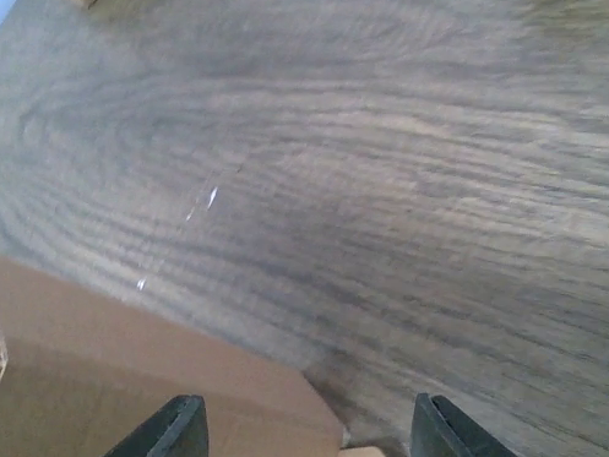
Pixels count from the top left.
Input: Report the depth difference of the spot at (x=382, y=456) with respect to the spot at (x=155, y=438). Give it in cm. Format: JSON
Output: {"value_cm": 9.5}
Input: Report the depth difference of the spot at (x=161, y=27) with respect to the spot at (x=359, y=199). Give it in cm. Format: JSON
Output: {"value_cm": 16.2}
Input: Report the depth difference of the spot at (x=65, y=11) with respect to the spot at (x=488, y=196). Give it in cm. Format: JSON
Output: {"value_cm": 31.3}
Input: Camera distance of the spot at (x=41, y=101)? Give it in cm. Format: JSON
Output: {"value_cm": 44.1}
